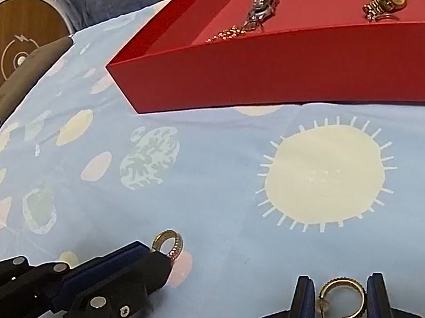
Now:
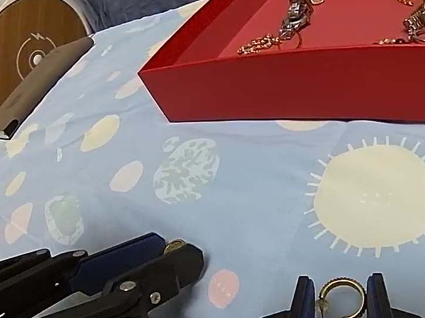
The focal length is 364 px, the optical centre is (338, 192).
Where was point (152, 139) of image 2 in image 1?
[122, 131]
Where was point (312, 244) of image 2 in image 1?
[261, 222]
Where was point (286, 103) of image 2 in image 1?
[242, 88]
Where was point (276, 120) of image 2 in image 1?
[235, 106]
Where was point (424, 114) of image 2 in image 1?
[375, 93]
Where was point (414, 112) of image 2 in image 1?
[365, 91]
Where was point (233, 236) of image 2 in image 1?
[188, 217]
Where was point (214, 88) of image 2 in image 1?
[176, 77]
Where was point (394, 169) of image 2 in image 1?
[343, 148]
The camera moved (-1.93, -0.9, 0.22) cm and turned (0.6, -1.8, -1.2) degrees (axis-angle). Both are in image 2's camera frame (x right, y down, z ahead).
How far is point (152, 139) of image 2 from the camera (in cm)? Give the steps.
Match in image 1: (122, 131)
Lens distortion: too large to triangulate
Depth ≈ 24.2 cm
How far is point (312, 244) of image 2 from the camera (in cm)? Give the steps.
Match in image 1: (261, 222)
Lens distortion: small
Without the rotation = (261, 222) rotated by (-0.6, 1.8, 1.2) degrees = (272, 224)
Shift in x = 272 - 312 = -40 px
Pixels from centre = 272 - 338 = -66 px
Depth = (focal length · move right - pixels from centre · move ahead) / shift = (364 · (-1.93) - (-66) · 0.22) / (-40) = (-702.52 - (-14.52)) / (-40) = -688 / (-40) = 17.2 cm
